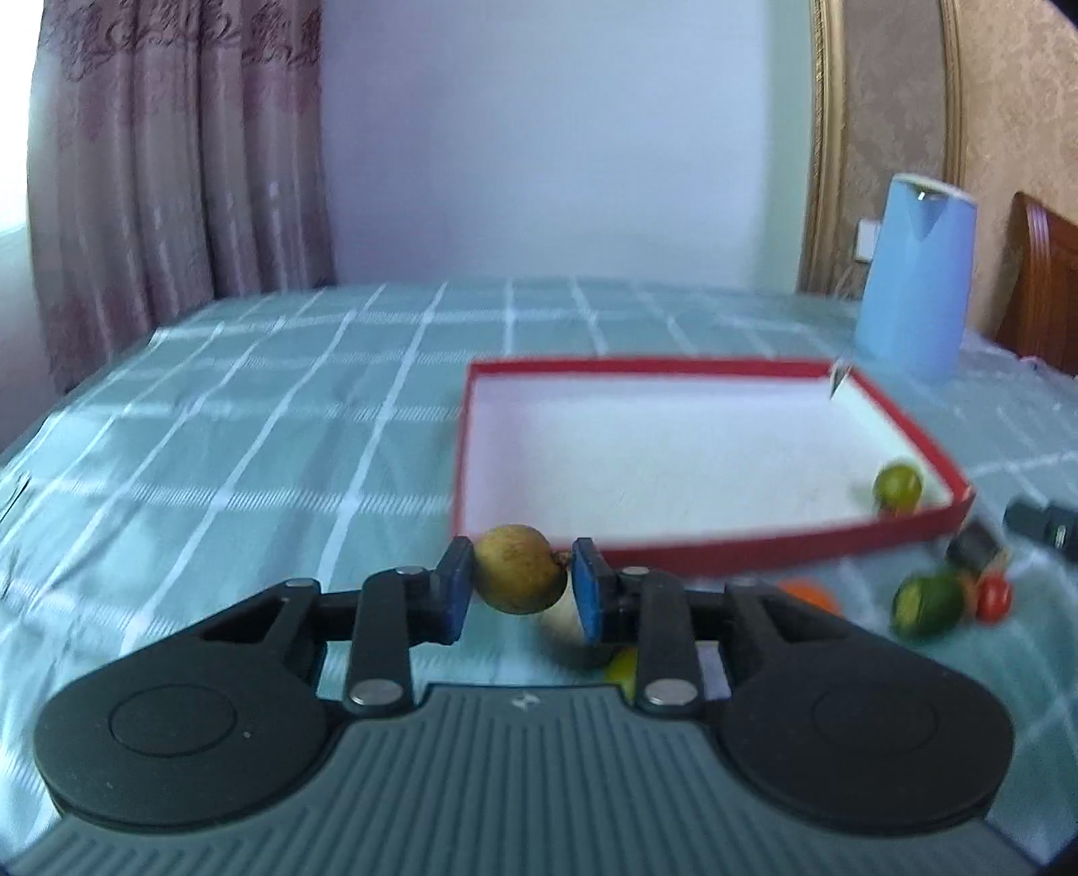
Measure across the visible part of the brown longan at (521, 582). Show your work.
True size ≈ 2.7 cm
Edge pixels: (521, 524), (521, 615)
Apparent size = 615 - 524 = 91 px
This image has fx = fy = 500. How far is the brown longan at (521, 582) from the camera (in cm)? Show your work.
Depth = focal length · true size / apparent size = 500 · 2.7 / 91 = 14.8 cm
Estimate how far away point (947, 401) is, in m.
0.40
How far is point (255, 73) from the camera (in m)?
0.84
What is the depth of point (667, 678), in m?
0.06
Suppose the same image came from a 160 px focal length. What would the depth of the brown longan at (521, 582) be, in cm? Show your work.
Depth = focal length · true size / apparent size = 160 · 2.7 / 91 = 4.7 cm
